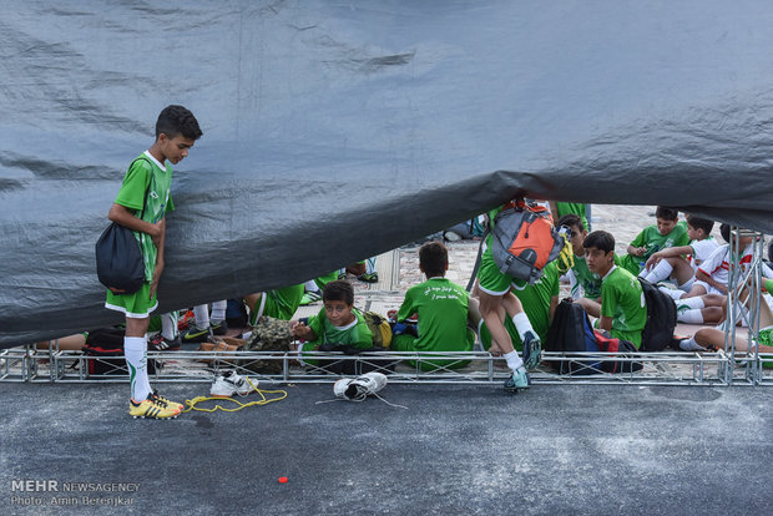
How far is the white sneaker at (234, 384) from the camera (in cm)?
597.3
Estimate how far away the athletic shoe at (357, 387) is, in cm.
588.3
